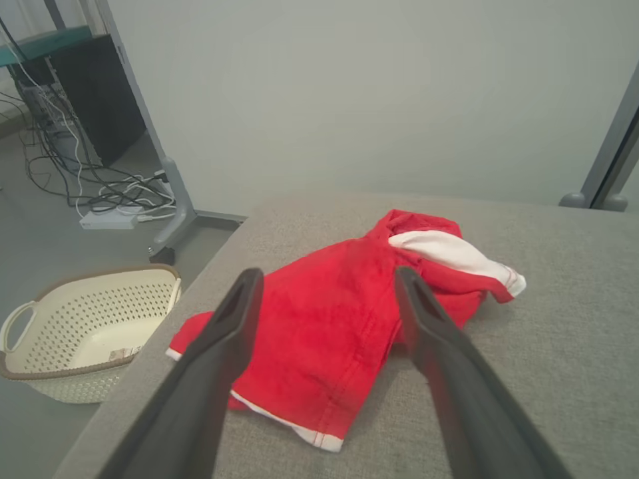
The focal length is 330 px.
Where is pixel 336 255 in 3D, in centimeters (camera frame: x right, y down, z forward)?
(1.6, 1.3, 28.8)

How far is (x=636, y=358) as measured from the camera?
20.8 cm

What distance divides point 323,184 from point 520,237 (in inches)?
19.34

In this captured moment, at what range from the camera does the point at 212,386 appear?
67mm

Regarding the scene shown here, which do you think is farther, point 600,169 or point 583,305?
point 600,169

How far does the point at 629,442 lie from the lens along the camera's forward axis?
17.1 centimetres

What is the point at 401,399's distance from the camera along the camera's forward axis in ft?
0.691

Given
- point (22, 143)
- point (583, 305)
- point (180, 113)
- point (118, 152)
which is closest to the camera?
point (583, 305)

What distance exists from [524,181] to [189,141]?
0.744 m

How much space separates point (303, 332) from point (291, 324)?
0.045 ft

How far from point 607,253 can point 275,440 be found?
0.344 m

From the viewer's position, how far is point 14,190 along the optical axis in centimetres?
128.6

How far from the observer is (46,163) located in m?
1.468

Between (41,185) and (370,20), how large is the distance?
1.373 metres

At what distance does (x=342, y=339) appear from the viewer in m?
0.200

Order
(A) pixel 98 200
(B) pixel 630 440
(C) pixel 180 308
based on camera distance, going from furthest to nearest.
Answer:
1. (A) pixel 98 200
2. (C) pixel 180 308
3. (B) pixel 630 440

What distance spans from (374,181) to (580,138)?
1.241ft

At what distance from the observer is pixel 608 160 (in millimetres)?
556

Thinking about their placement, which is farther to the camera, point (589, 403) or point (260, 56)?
point (260, 56)

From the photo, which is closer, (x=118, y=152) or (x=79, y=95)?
(x=79, y=95)

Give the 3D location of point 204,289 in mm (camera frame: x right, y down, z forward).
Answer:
(-115, 51, 336)

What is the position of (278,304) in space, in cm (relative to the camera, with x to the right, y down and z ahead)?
(-3.0, 4.9, 24.9)

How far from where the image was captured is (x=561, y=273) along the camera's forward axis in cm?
28.3
